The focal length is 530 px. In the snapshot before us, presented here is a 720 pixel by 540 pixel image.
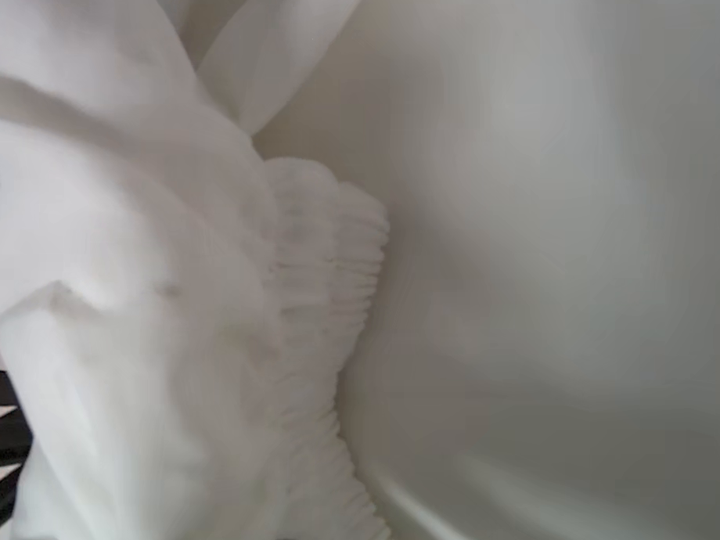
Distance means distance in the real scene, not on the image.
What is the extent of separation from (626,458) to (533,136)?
57mm

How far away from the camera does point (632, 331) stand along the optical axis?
10.9 centimetres

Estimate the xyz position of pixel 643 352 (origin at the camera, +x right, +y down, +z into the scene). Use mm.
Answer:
(47, 13, 109)

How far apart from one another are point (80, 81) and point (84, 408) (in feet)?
0.154

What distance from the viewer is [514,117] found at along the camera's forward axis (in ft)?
0.363

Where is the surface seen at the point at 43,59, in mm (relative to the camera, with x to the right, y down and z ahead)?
(-46, -29, 68)

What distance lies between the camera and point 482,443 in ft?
0.406

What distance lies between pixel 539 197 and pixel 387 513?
7.6 cm

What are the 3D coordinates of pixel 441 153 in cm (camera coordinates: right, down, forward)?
(1.5, -2.2, 11.7)

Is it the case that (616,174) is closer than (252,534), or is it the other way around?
(252,534)

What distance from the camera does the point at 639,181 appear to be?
0.106 metres

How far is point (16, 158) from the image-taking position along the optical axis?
0.069m

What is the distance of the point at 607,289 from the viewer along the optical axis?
110 millimetres

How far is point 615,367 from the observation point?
0.366 feet

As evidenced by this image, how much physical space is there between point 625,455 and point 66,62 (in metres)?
0.115

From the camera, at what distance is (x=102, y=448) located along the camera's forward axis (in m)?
0.074

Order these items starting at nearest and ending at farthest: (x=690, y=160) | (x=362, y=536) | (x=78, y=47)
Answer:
(x=78, y=47), (x=690, y=160), (x=362, y=536)

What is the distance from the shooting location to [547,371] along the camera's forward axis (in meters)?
0.116

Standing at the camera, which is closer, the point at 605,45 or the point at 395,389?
the point at 605,45

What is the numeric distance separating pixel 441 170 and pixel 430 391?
0.046 metres

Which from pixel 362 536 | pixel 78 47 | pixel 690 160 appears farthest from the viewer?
pixel 362 536

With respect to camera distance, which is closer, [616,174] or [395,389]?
[616,174]
